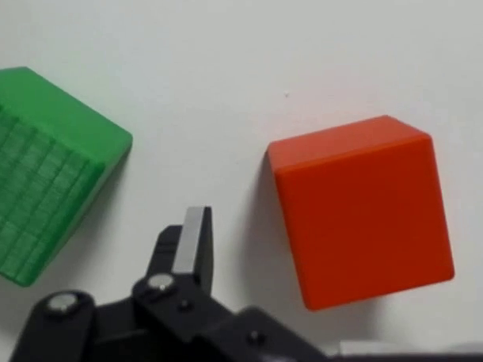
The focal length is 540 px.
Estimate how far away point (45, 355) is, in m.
0.093
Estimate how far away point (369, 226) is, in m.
0.167
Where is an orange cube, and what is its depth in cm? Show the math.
Location: (370, 226)
Endpoints: (285, 229), (441, 191)
Size in the image = √((441 − 285)² + (229 − 191)²) = 161 px
Real size ≈ 4.9 cm
Distance from the camera = focal length × real size ÷ size in the image = 540 × 4.9 ÷ 161 = 16.4 cm
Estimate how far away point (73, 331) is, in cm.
10.0
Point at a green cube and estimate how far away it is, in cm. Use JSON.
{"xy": [9, 178], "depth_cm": 16.1}
